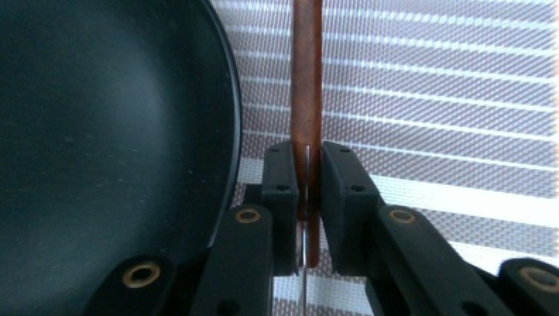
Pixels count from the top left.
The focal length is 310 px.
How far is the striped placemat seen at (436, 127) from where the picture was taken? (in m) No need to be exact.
It's about 0.14 meters away.

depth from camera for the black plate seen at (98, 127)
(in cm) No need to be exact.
It's 15 centimeters away.

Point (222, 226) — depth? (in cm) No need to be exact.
Looks like 7 centimeters.

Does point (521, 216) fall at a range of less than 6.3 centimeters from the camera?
Nope.

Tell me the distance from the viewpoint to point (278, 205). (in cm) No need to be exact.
8 centimeters from the camera.

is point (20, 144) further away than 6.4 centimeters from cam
Yep.

